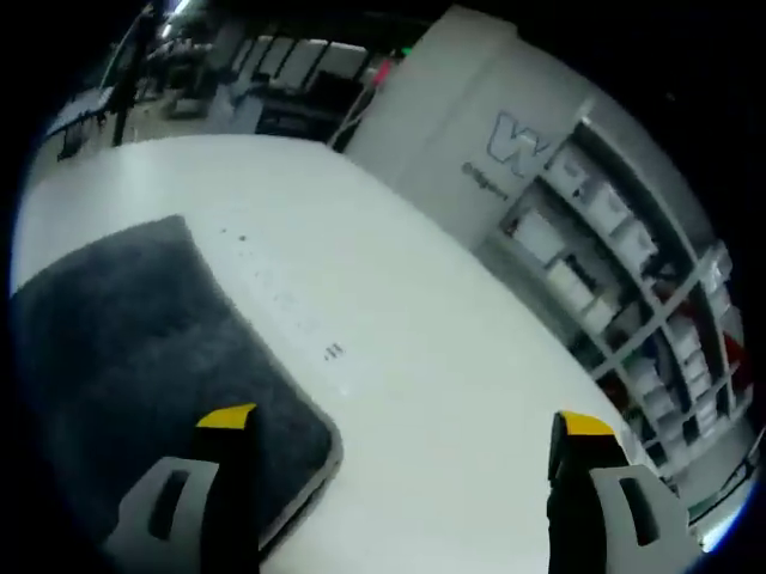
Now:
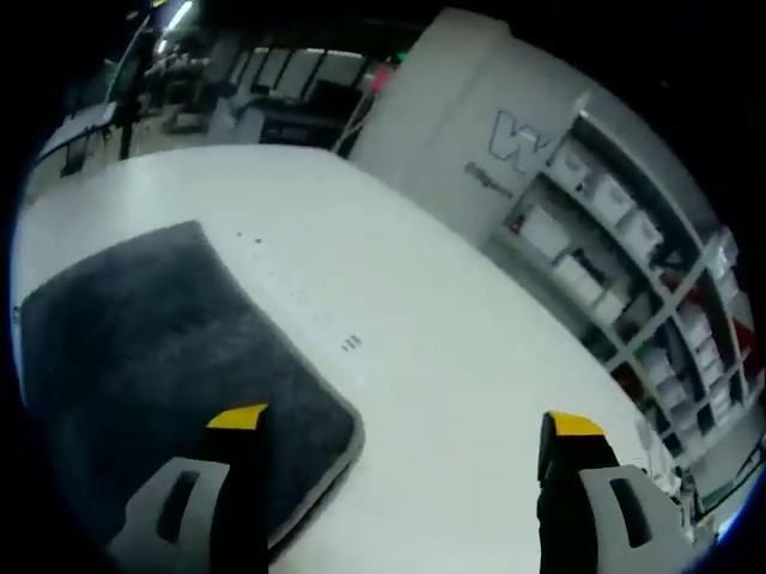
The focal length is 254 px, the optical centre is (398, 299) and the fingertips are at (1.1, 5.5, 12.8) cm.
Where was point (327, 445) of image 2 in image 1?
[305, 459]
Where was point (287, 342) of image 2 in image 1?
[267, 351]
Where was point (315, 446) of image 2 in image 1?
[293, 460]
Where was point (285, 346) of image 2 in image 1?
[265, 354]
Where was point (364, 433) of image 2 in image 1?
[342, 449]
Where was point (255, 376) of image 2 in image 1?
[234, 385]
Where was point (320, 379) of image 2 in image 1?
[298, 391]
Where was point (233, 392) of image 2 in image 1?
[213, 401]
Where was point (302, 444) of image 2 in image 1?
[282, 455]
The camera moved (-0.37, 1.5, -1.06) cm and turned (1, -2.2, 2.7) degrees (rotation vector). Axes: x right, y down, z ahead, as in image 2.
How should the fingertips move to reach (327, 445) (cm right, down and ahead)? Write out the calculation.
Same point in image 1: (305, 459)
Lens distortion: too large to triangulate
Depth ≈ 16.9 cm
Right of the camera ≈ -5.6 cm
Down from the camera ≈ 11.4 cm
From the fingertips = (right, down, depth) − fingertips = (-5.6, 11.4, 16.9) − (1.1, 5.5, 12.8) = (-6.7, 5.9, 4.1) cm
Is that point where the fingertips would close? no
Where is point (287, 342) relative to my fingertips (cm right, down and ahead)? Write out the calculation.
Same point in image 1: (267, 351)
Lens distortion: too large to triangulate
Depth ≈ 22.4 cm
Right of the camera ≈ -10.6 cm
Down from the camera ≈ 4.1 cm
From the fingertips = (right, down, depth) − fingertips = (-10.6, 4.1, 22.4) − (1.1, 5.5, 12.8) = (-11.7, -1.4, 9.6) cm
Is that point where the fingertips would close? no
